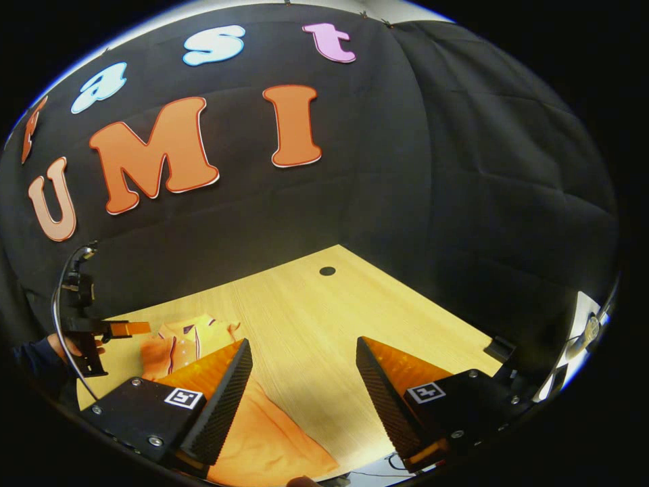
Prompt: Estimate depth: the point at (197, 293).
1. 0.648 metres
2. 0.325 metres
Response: 1

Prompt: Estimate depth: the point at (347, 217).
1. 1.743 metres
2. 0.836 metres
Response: 2

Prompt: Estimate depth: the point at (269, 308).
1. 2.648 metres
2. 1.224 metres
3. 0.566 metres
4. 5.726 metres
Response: 3

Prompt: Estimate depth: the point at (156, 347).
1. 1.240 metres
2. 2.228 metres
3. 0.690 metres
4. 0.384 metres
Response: 4

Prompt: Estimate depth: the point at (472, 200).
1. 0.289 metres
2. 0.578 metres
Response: 2

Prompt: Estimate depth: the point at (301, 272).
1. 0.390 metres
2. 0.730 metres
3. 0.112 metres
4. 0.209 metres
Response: 2

